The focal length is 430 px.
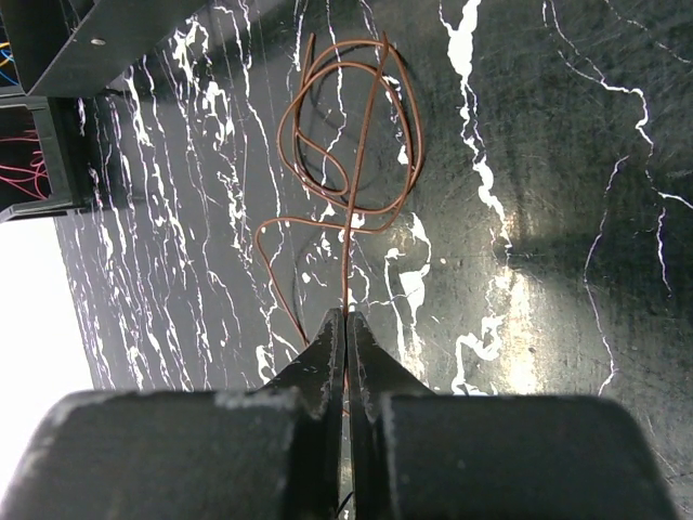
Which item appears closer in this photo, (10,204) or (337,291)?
(337,291)

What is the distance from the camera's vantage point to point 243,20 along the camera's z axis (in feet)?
0.835

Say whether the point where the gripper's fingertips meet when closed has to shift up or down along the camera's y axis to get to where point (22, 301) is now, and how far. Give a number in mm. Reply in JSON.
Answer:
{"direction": "down", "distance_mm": 42}

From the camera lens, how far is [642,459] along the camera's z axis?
1.20 inches

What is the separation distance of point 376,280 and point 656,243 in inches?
4.89

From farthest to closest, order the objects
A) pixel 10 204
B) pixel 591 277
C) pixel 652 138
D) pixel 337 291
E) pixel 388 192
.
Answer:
pixel 10 204 → pixel 337 291 → pixel 388 192 → pixel 591 277 → pixel 652 138

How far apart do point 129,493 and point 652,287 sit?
16.1cm

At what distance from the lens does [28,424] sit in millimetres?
32

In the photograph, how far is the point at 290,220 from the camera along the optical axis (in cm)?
26.3

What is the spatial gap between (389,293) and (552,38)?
0.425ft

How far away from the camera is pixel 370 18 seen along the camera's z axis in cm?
19.4

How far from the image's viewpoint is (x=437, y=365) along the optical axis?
0.208 metres

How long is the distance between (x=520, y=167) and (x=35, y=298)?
0.809 m

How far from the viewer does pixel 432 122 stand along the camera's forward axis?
0.602 feet

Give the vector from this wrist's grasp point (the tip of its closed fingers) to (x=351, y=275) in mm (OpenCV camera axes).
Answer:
(2, -13, 87)

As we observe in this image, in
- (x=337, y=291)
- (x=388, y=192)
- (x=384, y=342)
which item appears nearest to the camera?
(x=384, y=342)

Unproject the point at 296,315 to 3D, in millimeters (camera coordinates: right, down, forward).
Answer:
(-36, 34, 280)

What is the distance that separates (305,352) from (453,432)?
69mm

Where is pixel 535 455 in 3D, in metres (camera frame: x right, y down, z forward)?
(0.013, 0.014, 0.031)

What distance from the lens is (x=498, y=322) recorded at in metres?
0.182

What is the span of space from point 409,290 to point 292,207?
9.3 centimetres

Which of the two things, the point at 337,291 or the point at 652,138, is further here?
the point at 337,291

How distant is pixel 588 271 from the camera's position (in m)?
0.153

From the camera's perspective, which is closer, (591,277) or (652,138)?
(652,138)

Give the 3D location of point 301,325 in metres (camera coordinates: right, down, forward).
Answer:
(-0.032, 0.040, 0.277)

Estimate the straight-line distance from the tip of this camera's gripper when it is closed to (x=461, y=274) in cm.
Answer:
6.7

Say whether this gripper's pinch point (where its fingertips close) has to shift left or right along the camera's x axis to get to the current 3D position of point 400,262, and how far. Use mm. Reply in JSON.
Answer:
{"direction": "right", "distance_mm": 26}
